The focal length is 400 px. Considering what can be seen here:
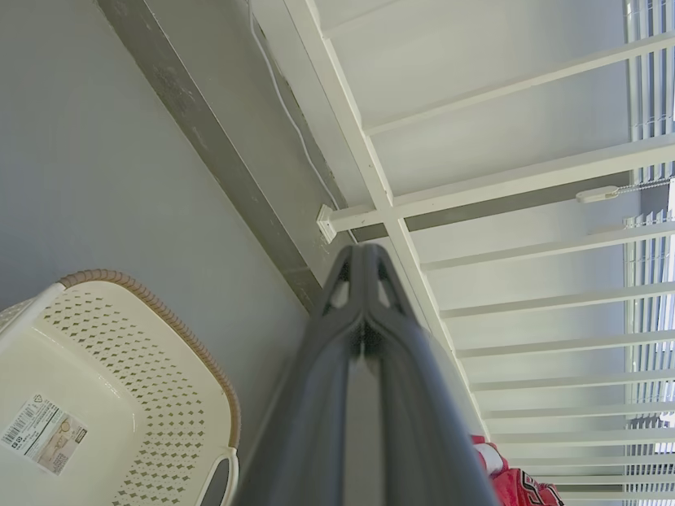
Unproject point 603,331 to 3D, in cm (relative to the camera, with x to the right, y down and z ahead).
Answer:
(78.5, 23.3, 114.9)

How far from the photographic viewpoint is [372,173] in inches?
31.93

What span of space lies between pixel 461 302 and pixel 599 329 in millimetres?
401

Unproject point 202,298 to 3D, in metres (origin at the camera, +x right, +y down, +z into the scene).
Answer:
(-0.222, 0.075, 0.661)

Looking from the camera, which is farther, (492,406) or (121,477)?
(492,406)

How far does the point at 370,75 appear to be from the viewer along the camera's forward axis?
0.915m

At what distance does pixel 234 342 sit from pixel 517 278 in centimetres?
85.5

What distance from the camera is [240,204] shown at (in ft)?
2.482

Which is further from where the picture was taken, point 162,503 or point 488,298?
point 488,298

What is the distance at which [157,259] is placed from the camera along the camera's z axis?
1.940 feet

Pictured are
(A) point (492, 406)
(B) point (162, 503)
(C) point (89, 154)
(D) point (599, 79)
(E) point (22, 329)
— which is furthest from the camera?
(A) point (492, 406)

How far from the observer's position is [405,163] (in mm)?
1056

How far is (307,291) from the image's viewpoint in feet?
2.950

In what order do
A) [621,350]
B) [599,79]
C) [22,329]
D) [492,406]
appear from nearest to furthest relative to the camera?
[22,329] < [599,79] < [621,350] < [492,406]

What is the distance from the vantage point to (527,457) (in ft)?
5.606

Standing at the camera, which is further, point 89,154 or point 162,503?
point 89,154

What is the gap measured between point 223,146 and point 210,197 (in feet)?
0.308

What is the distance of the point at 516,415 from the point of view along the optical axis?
1.428m

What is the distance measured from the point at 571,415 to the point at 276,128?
54.04 inches

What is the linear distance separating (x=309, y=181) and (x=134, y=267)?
0.462 meters

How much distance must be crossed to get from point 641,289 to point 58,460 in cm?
118.0

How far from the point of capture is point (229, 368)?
2.263 ft

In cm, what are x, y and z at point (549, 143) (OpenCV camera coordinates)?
(51.9, -26.9, 94.7)
